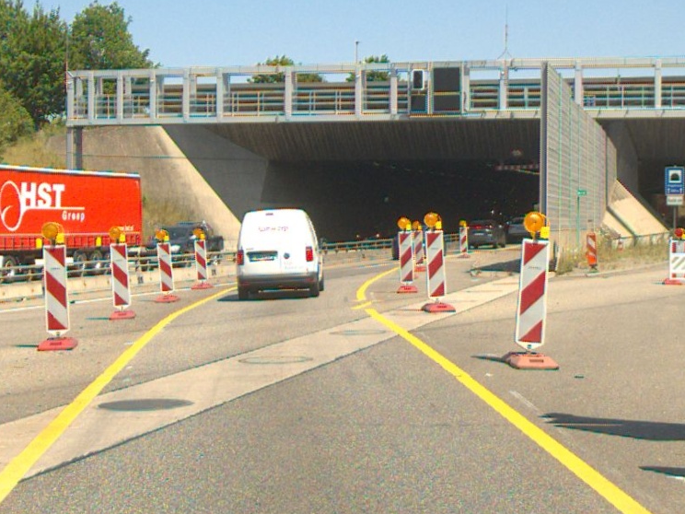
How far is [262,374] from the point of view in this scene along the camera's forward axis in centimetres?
1401

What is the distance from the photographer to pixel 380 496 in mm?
8062

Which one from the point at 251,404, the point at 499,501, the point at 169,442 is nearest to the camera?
the point at 499,501

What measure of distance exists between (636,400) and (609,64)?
2450 inches

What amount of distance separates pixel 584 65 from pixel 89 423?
64657 millimetres

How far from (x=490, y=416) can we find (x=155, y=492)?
3783 mm

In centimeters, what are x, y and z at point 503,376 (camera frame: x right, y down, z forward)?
(152, 107, 1418)

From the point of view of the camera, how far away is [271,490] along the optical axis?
26.9 ft

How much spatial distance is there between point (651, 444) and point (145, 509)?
3.92 meters

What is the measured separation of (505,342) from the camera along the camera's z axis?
1795 centimetres

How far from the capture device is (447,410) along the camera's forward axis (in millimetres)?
11587

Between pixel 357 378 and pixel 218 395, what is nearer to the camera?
pixel 218 395

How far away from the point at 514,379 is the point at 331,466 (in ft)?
16.4

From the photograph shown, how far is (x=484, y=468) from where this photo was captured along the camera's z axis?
29.5 ft

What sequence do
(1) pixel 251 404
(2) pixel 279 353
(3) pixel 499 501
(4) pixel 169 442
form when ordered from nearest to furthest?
(3) pixel 499 501
(4) pixel 169 442
(1) pixel 251 404
(2) pixel 279 353

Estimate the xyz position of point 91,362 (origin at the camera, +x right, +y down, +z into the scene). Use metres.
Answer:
(-2.76, 1.10, 16.28)

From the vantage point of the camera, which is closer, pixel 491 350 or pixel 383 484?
pixel 383 484

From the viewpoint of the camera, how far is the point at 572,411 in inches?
461

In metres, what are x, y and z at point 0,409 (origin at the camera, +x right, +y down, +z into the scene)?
(-2.73, 1.16, 11.82)

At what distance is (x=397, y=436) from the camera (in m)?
10.3

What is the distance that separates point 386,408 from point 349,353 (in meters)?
4.47

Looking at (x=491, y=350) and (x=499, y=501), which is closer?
(x=499, y=501)

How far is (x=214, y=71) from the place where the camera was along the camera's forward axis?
7581 centimetres
